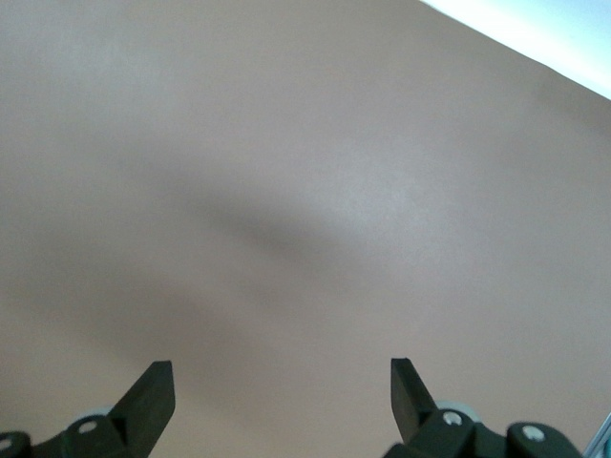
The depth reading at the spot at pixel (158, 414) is 134 mm.
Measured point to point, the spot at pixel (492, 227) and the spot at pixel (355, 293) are 221 mm apart.
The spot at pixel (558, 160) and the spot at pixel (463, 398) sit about 377 mm from each other.
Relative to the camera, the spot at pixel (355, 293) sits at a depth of 557 mm.
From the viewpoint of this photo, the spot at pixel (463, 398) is 557 mm away.
